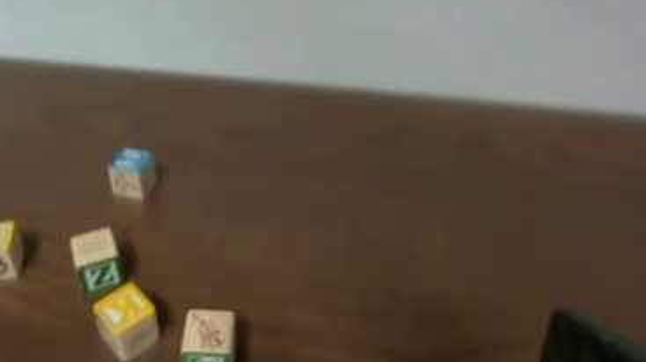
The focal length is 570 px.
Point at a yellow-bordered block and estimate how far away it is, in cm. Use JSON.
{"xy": [122, 310], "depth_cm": 36.0}
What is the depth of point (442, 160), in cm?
52.0
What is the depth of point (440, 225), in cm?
45.4
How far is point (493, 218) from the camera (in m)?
0.461
